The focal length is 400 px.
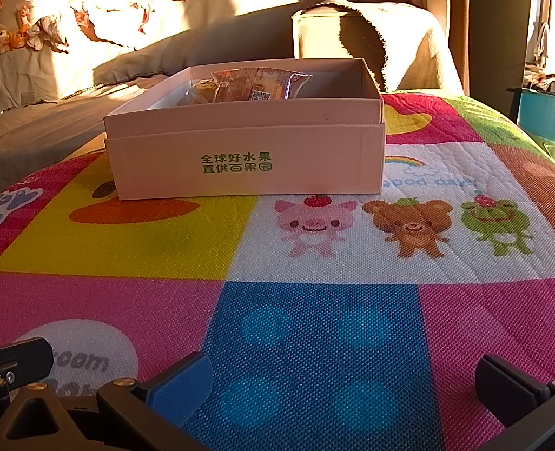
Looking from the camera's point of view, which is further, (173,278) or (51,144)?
(51,144)

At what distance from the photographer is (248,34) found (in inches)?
47.55

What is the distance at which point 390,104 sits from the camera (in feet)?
1.505

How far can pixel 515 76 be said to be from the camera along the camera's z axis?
3.462 feet

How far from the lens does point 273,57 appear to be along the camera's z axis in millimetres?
1220

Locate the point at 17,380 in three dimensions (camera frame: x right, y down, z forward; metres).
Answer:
(-0.100, 0.053, 0.120)

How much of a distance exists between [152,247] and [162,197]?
64mm

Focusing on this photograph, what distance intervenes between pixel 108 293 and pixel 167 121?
123mm

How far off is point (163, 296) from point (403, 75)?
59.4 cm

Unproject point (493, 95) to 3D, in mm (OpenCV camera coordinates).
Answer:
(662, -432, 1102)

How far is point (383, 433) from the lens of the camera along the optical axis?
11.8 cm

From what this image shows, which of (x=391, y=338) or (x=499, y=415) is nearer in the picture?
(x=499, y=415)

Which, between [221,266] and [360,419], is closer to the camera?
[360,419]

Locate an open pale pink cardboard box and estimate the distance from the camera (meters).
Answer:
[251,157], 0.268 meters

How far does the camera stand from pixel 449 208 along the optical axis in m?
0.242

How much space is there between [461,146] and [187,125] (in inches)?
9.09

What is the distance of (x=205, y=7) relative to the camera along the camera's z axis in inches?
47.90

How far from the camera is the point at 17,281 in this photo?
0.223 m

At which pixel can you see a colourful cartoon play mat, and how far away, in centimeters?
[326, 330], 16.6 centimeters
